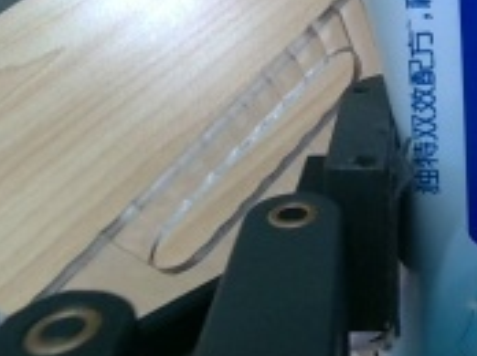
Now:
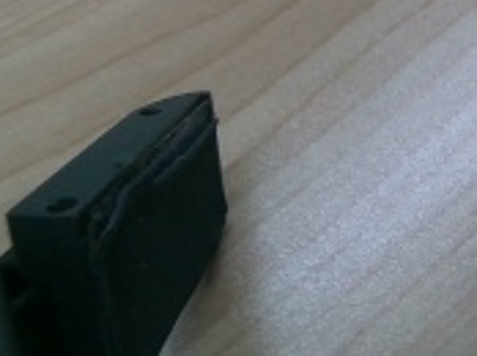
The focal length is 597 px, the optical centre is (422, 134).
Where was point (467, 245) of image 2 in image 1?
out of view
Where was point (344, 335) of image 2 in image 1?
out of view
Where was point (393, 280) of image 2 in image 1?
out of view
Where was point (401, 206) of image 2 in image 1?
out of view
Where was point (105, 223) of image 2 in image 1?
on the gripper
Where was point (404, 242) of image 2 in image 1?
out of view
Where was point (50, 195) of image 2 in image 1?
on the gripper
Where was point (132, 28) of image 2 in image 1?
out of view
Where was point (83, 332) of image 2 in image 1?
on the gripper
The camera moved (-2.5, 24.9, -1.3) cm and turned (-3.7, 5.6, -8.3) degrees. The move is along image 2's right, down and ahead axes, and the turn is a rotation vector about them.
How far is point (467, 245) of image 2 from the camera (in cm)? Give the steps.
Same point in image 1: out of view, so can't triangulate
Depth ≈ 10.3 cm
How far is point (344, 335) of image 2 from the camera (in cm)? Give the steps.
Same point in image 1: out of view, so can't triangulate
Depth ≈ 9.6 cm
